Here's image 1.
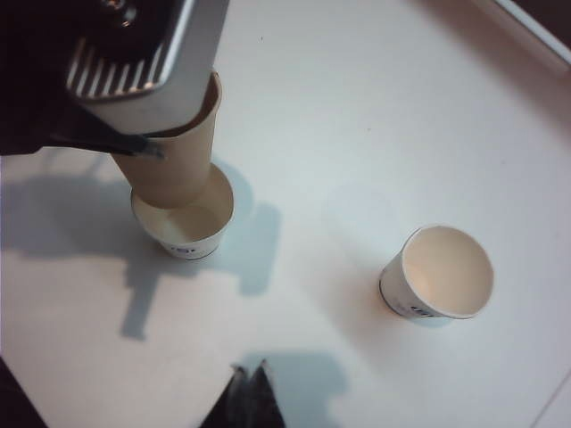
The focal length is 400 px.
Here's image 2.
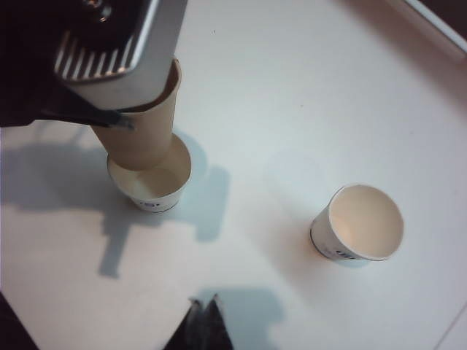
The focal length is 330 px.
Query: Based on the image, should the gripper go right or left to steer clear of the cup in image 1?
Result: left
